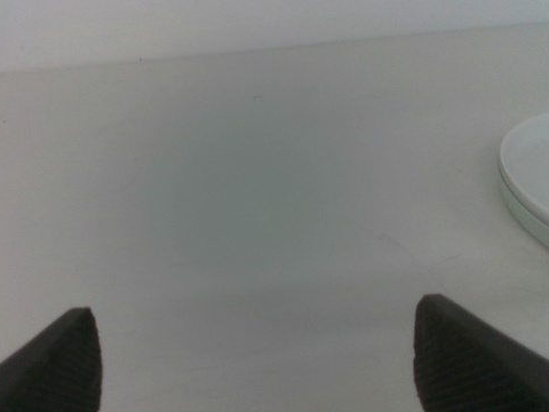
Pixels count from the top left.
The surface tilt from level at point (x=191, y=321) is 0°.
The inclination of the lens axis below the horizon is 36°.
